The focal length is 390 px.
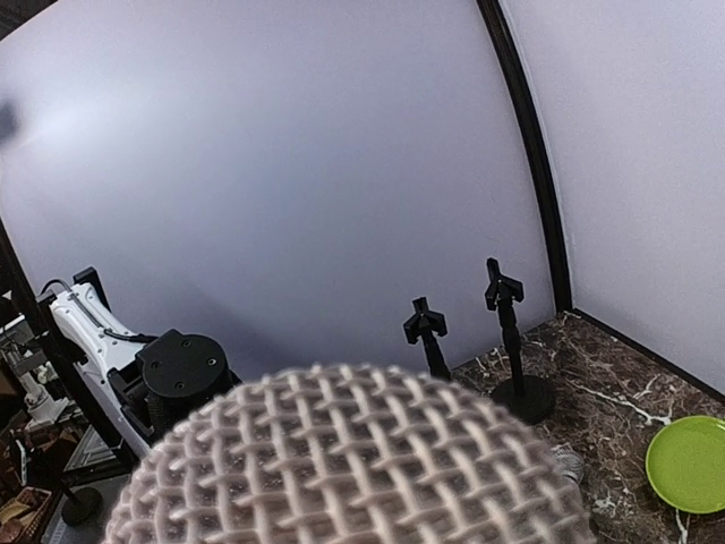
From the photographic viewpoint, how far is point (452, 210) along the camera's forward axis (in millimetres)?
682

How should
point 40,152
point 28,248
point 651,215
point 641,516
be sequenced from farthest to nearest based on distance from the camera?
point 28,248 → point 40,152 → point 651,215 → point 641,516

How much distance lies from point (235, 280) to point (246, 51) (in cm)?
38.4

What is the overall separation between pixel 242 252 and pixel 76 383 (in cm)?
43.9

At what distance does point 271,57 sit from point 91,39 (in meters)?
0.330

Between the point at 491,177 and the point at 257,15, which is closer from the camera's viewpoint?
the point at 257,15

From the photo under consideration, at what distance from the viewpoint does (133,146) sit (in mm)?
546

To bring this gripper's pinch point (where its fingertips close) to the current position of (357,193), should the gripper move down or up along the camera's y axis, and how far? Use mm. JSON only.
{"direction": "up", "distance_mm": 185}

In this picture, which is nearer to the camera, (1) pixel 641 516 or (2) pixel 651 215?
(1) pixel 641 516

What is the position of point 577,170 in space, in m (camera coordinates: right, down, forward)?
(0.401, -0.182, 0.597)

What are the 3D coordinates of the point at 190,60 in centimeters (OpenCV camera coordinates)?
(-26.2, -34.4, 52.9)

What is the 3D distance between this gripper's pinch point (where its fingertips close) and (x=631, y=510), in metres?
0.449

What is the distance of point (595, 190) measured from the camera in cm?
56.9

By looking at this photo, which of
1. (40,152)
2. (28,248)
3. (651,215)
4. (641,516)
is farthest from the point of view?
(28,248)

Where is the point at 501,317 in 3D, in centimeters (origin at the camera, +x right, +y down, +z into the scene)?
(20.3, 6.1, 50.1)

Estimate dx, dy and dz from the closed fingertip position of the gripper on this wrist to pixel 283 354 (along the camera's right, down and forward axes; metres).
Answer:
(-0.125, 0.096, 0.596)

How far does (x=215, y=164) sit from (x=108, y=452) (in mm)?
757

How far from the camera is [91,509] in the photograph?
570 millimetres

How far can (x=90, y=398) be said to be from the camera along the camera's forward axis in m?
0.631

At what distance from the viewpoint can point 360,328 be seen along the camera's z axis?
70.6cm

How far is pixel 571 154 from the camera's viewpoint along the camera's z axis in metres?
0.592

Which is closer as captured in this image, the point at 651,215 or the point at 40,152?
the point at 651,215

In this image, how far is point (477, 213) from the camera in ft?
2.276

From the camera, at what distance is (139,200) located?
0.572m

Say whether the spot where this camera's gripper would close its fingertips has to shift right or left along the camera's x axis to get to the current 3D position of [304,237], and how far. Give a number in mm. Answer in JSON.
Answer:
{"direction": "left", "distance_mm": 81}

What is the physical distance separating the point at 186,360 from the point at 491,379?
1.826 ft

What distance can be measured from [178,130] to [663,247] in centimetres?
78.0
